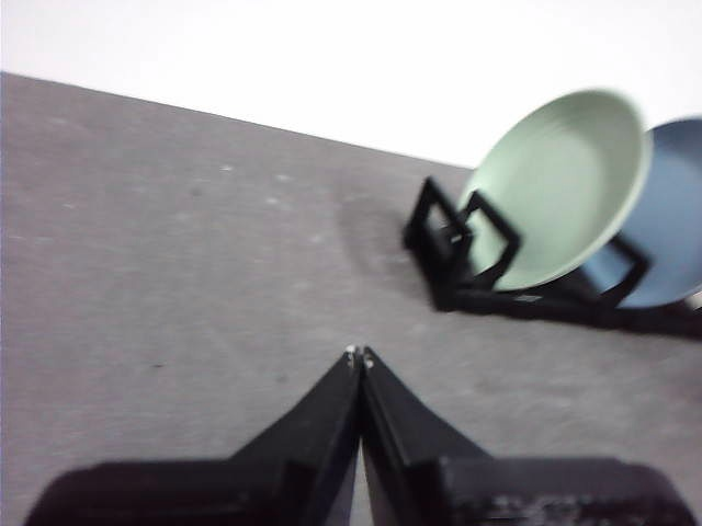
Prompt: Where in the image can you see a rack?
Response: (x=461, y=258)

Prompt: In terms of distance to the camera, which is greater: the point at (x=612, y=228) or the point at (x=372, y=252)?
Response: the point at (x=372, y=252)

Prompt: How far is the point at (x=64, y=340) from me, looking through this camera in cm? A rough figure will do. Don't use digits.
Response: twenty-nine centimetres

